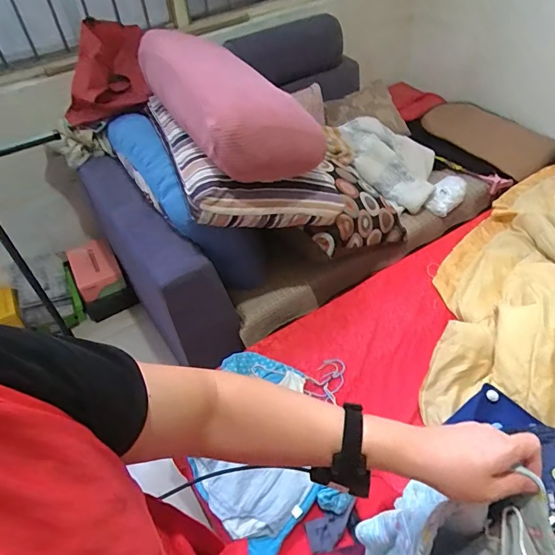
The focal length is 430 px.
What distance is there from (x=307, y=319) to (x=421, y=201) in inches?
34.39

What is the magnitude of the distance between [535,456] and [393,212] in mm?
1278

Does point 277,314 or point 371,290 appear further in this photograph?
point 277,314

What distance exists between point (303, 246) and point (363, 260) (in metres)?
0.314

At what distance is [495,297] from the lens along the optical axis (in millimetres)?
1429

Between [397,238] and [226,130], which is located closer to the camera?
[226,130]

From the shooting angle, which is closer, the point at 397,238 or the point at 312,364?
the point at 312,364

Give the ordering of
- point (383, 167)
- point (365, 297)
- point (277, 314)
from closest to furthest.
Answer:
point (365, 297) → point (277, 314) → point (383, 167)

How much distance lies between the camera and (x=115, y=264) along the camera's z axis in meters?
1.999

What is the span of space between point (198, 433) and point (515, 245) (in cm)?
152.9

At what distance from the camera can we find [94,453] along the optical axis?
0.281 meters

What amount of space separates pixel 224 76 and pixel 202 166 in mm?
264

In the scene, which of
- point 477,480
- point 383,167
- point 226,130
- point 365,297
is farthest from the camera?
point 383,167

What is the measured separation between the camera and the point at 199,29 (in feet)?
6.513

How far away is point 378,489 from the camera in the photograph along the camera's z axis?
1.085m

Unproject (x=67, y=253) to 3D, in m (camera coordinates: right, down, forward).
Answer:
(-1.006, -0.114, 2.038)

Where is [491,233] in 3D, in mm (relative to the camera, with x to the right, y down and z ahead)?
(827, -170, 1649)

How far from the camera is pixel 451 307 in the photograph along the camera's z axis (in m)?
1.452

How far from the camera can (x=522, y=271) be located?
1.467 meters

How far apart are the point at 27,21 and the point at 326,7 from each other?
1.455 metres

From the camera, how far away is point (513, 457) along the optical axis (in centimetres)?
44.5

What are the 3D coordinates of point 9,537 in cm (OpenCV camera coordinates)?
(-13.4, 12.9, 21.2)

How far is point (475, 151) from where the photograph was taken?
2.212 metres
